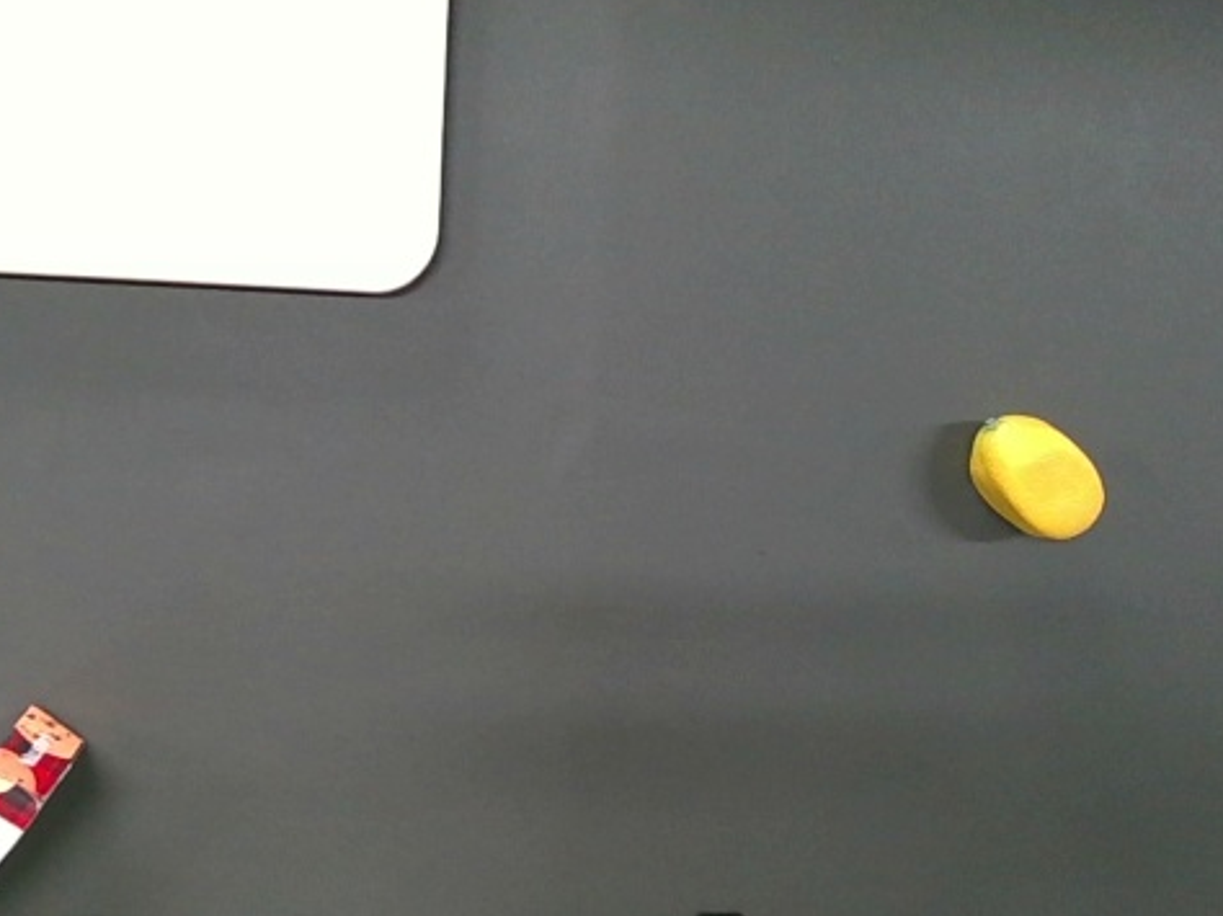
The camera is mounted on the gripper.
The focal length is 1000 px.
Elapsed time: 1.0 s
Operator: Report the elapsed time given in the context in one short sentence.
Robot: The elapsed time is 1.0 s.
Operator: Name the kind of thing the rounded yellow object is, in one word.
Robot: Fruit
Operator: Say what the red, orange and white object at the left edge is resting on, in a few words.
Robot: The dark grey surface
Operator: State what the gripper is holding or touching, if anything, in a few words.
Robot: Nothing visible
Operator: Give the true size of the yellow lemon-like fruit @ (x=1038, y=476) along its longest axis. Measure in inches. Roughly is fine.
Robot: 3
